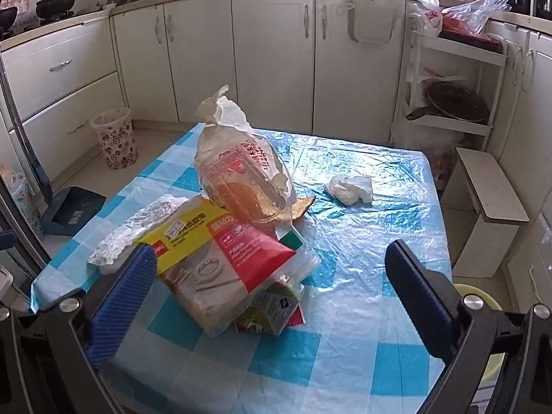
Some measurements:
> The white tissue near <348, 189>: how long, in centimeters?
about 6.9 cm
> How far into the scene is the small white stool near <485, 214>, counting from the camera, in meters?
about 0.562 m
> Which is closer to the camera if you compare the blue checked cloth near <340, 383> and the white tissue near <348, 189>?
the blue checked cloth
